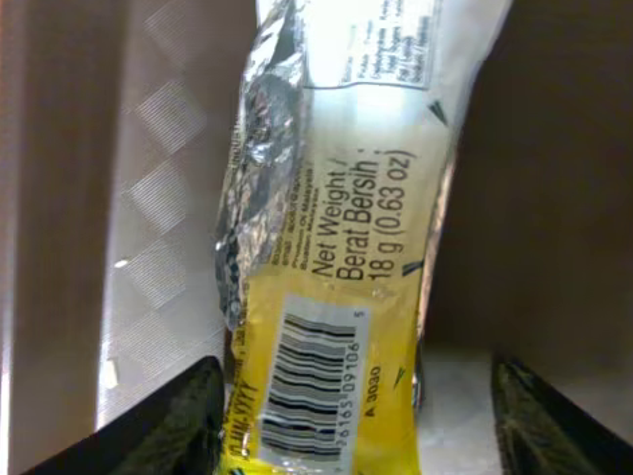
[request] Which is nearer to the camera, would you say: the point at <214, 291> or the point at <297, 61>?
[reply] point at <297, 61>
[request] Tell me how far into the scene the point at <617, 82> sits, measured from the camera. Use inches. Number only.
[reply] 3.3
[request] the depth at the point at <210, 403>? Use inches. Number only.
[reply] 3.4
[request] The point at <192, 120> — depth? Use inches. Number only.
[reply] 3.8
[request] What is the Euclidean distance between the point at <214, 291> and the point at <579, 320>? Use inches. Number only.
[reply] 3.2
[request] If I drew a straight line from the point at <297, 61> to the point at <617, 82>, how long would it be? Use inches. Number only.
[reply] 2.6
